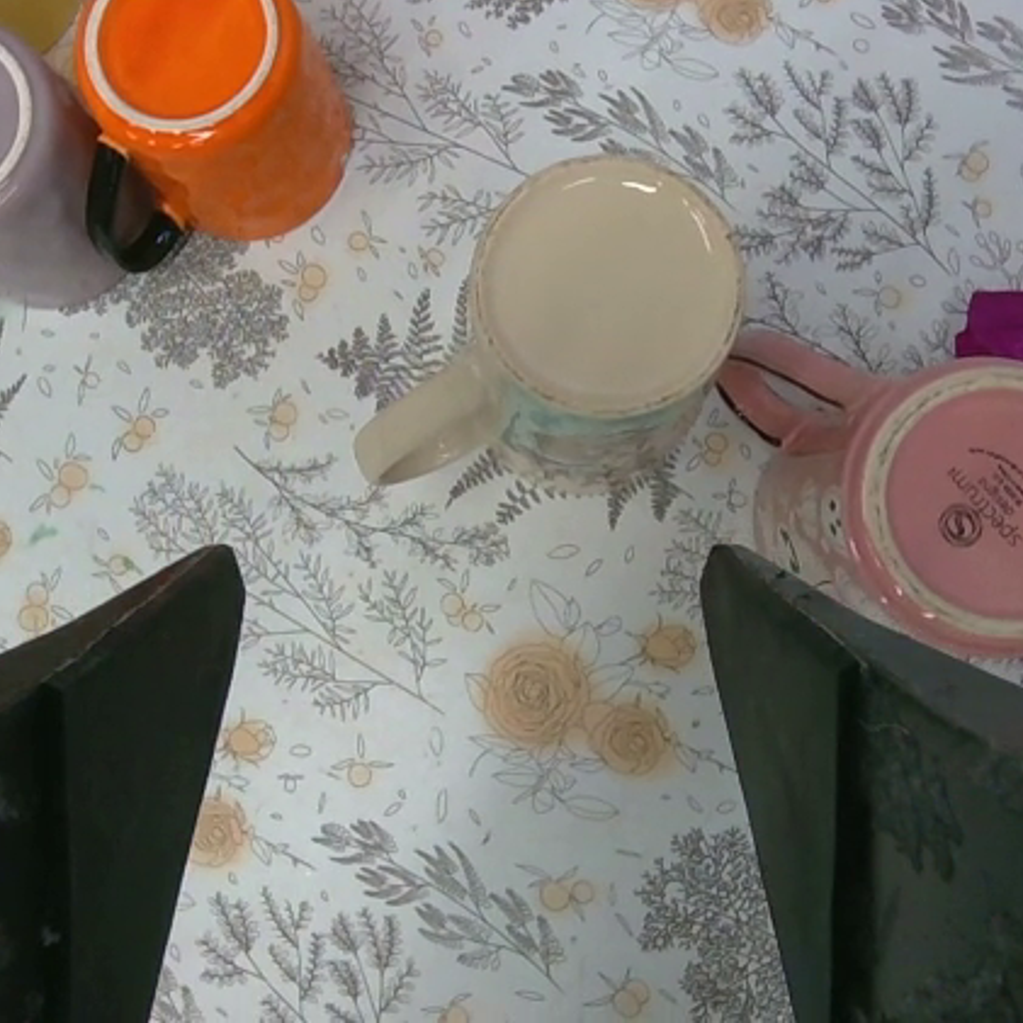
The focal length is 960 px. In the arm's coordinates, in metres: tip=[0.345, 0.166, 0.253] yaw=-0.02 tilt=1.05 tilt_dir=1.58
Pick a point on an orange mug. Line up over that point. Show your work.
Orange mug: pixel (210, 88)
Spot straight below the gripper: (511, 604)
Error right in the image ≈ -0.099 m
Error up in the image ≈ 0.175 m
Image right, in the arm's axes = (cos(yaw), sin(yaw)) = (cos(-0.02), sin(-0.02)) = (1.000, -0.020)
Image up, in the arm's axes = (-sin(yaw), cos(yaw)) = (0.020, 1.000)
Move = error right × image right + error up × image up = -0.099 × (1.000, -0.020) + 0.175 × (0.020, 1.000) = (-0.096, 0.177) m
Goal = tip + move = (0.345, 0.166) + (-0.096, 0.177) = (0.249, 0.343) m
Distance to move = √((-0.096)² + 0.177²) = 0.201 m
Lined up to begin with (within 0.02 m)? 0.201 ≥ 0.02, so no
